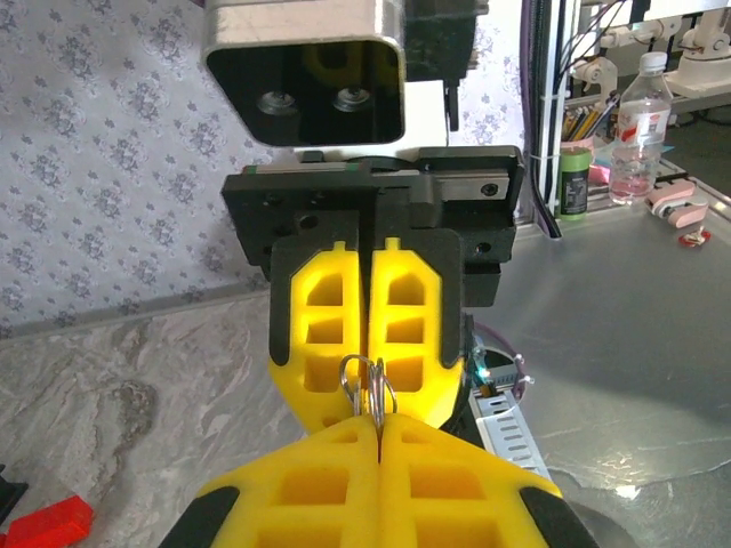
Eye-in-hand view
From where the camera sits, does pixel (466, 430) lie nearer than pixel (587, 114)? Return a boolean. true
whats closer to the camera pixel (134, 57) or pixel (491, 425) pixel (491, 425)
Depth reading at pixel (305, 376)? Give it in inches. Its depth is about 4.8 in.
Pixel (658, 288) is how far from the camera? Give it in inches. The camera is 22.7 in from pixel (658, 288).
